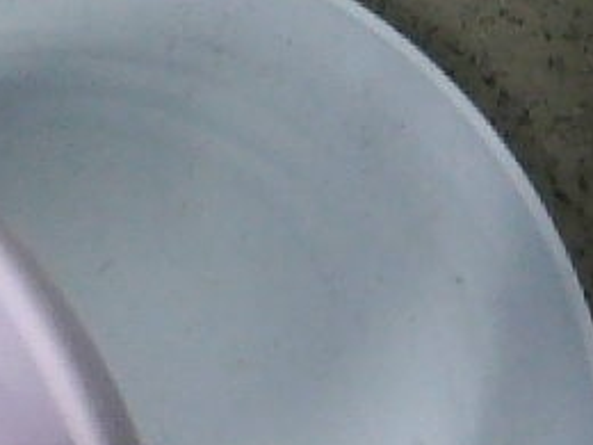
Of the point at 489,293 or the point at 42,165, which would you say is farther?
the point at 42,165

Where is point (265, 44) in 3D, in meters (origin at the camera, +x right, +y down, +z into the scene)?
(-0.006, -0.035, 0.225)

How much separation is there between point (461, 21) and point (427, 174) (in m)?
0.049

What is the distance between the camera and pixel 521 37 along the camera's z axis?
24.9 cm

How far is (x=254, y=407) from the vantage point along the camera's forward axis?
218 millimetres

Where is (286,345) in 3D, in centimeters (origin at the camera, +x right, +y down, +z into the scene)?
(-0.2, 2.4, 22.1)

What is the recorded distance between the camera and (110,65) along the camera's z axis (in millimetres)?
232

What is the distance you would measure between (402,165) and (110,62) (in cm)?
6.4

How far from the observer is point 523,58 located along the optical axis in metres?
0.247

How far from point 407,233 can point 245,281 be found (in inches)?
1.29

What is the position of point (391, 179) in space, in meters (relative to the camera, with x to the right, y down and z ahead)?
(0.018, -0.008, 0.220)

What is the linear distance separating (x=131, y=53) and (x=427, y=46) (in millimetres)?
64

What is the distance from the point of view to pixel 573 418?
20.1 cm

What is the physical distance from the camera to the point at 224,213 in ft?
0.747

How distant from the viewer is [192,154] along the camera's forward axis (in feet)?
0.757

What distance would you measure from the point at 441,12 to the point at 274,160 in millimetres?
53

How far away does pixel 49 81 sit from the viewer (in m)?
0.234

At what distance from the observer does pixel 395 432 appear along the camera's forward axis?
0.706ft

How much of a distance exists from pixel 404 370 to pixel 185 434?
4.4 centimetres

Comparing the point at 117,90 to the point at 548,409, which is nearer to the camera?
the point at 548,409

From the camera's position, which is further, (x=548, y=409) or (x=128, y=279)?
(x=128, y=279)
